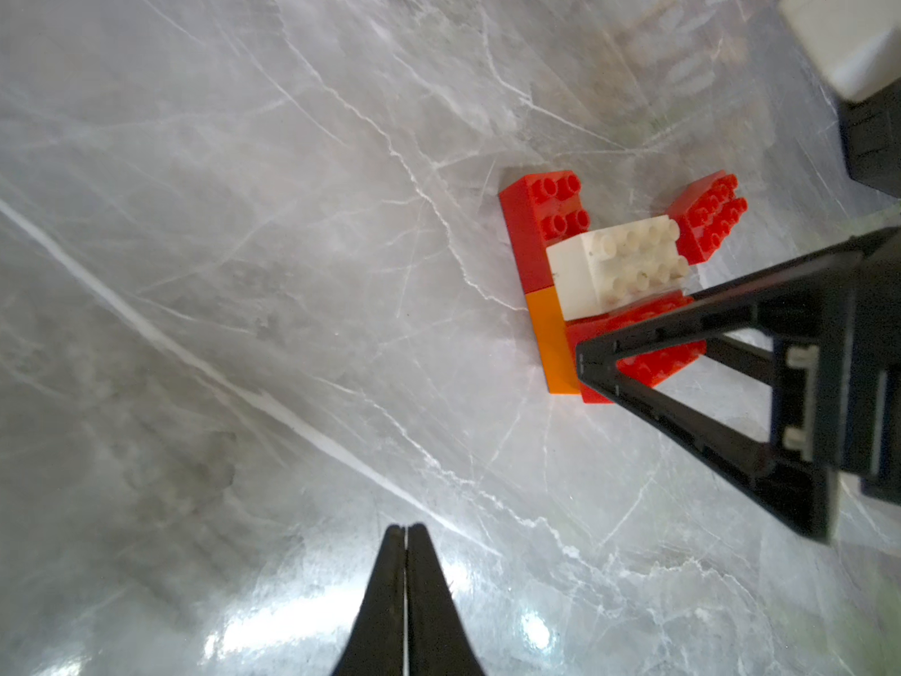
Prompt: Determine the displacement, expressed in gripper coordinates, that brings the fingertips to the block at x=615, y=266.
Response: 8.9 cm right, 4.0 cm up, 9.3 cm forward.

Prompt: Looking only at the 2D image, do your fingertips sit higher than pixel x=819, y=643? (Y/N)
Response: Y.

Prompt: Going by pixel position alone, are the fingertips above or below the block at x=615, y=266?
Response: Below.

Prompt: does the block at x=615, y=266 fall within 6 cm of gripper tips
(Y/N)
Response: N.

